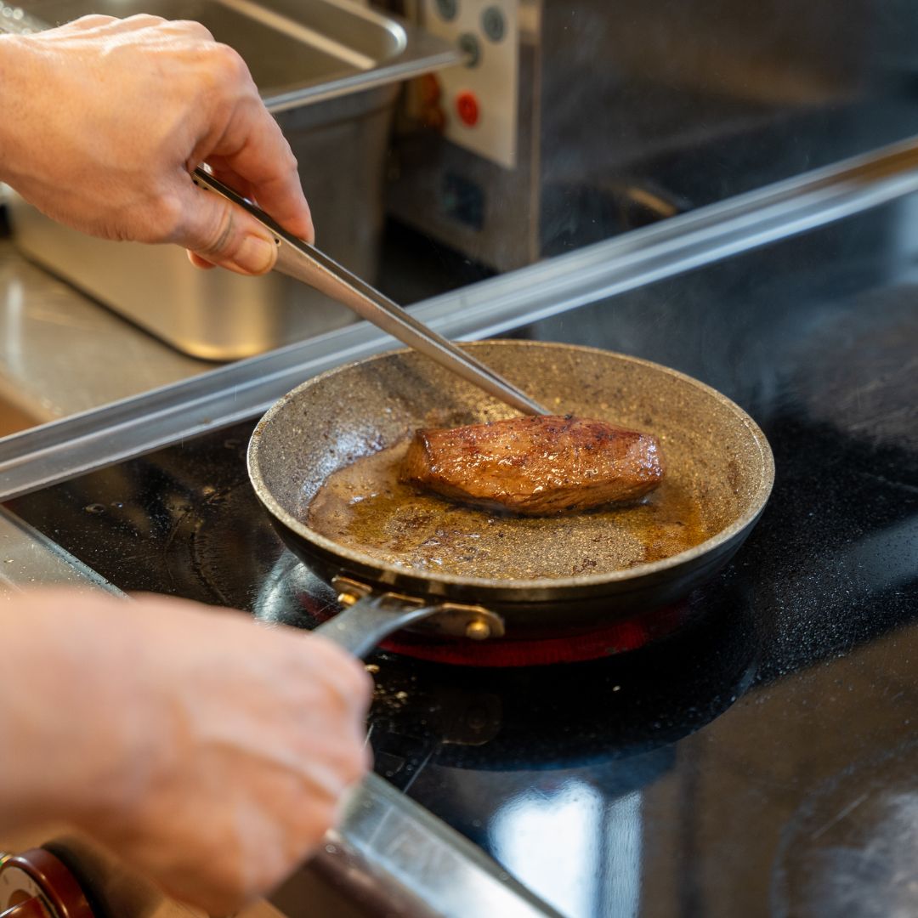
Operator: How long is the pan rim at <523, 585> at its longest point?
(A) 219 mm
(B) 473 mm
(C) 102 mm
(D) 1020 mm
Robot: (A)
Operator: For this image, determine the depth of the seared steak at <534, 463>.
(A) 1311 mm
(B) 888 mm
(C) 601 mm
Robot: (B)
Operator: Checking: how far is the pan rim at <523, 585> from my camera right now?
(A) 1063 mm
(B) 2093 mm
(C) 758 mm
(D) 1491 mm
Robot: (C)
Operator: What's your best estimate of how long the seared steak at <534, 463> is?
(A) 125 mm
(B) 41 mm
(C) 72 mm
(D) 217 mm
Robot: (A)
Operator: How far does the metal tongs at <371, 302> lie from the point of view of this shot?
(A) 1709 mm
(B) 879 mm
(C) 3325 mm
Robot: (B)
